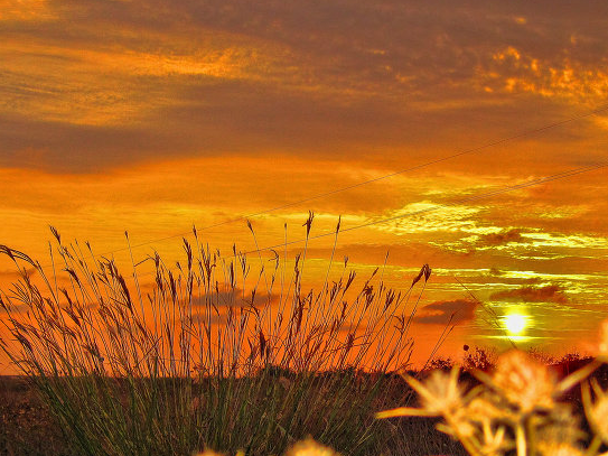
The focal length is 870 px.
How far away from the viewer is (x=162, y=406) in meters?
5.00

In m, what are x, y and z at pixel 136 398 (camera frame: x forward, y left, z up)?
(4.95, 0.97, -0.99)

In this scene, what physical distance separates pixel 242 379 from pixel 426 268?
1389 millimetres

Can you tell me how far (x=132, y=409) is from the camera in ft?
16.4

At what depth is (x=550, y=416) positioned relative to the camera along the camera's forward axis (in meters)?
1.24

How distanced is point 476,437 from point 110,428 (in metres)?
4.00

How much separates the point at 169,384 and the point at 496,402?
4208 millimetres

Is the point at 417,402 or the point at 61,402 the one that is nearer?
the point at 61,402

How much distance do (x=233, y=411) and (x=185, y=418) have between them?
0.99 ft

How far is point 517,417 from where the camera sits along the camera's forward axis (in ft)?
3.76

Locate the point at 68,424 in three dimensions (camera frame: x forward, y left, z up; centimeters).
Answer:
(528, 146, -122)

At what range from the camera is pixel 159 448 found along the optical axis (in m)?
4.71

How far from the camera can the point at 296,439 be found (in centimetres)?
515

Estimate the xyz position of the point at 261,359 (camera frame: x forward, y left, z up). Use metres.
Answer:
(5.29, 0.26, -0.81)

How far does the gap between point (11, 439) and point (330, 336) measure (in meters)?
3.21

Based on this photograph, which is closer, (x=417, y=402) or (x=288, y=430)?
(x=288, y=430)

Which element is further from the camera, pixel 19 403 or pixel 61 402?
pixel 19 403

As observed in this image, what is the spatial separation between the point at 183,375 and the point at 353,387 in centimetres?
128

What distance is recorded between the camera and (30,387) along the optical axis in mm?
6128

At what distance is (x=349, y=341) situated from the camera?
228 inches

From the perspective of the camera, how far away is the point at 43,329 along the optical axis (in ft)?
18.5
